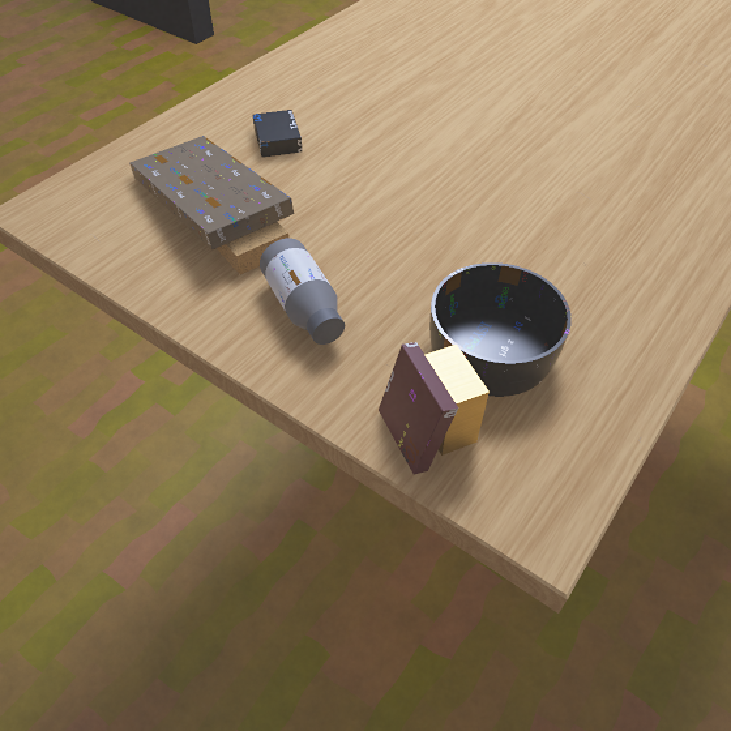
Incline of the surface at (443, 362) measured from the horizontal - 0 degrees
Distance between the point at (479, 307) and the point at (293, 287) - 171 mm
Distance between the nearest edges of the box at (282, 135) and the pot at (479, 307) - 290 mm
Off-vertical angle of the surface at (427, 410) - 13 degrees
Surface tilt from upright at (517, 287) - 4 degrees
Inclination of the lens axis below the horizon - 51 degrees
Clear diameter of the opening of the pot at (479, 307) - 107 mm
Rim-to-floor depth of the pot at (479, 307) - 47 mm
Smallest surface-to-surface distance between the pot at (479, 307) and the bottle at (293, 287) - 71 mm
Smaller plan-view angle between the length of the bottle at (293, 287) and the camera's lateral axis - 63 degrees
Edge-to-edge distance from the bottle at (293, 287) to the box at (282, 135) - 193 mm
